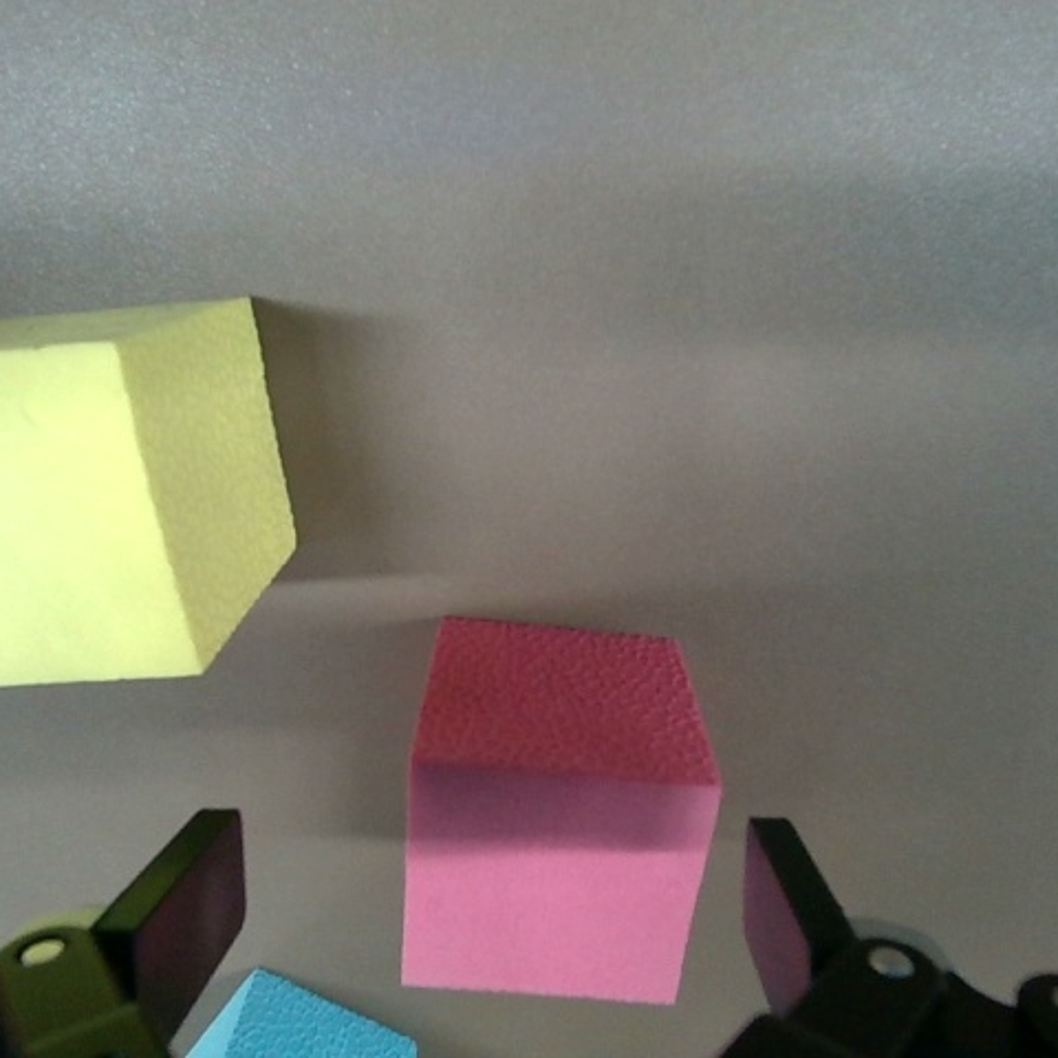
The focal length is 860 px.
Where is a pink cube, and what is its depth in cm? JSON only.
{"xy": [565, 772], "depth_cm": 16.3}
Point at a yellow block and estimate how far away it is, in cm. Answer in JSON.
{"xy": [65, 512], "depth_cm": 14.1}
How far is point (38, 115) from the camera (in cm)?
17.2
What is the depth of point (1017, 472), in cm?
19.9
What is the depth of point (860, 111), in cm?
17.0
